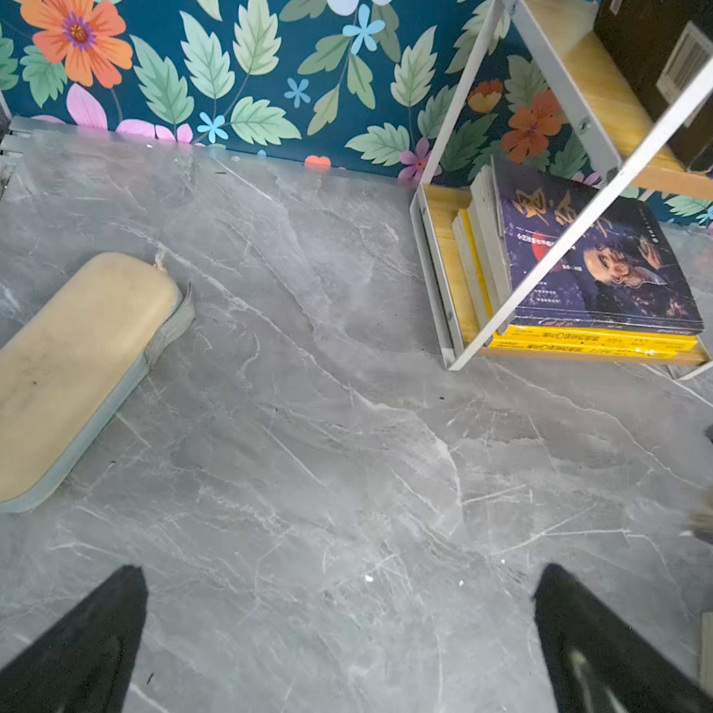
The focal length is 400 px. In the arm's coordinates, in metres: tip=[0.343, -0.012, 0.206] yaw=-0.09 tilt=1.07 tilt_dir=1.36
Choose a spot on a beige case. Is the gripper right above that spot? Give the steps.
Beige case: pixel (42, 382)
Going straight down, the gripper lands at: (271, 628)
Offset right in the image ~ -0.154 m
Offset up in the image ~ 0.117 m
Image right, in the arm's axes = (cos(yaw), sin(yaw)) = (cos(-0.09), sin(-0.09)) = (0.996, -0.090)
Image up, in the arm's axes = (-sin(yaw), cos(yaw)) = (0.090, 0.996)
Move = offset right * image right + offset up * image up = -0.154 * (0.996, -0.090) + 0.117 * (0.090, 0.996) = (-0.143, 0.130) m
Goal = tip + move = (0.343, -0.012) + (-0.143, 0.130) = (0.200, 0.118) m
Length of the move = sqrt((-0.143)**2 + 0.130**2) = 0.193 m
Lined up (within 0.02 m)? 0.193 >= 0.02, so no
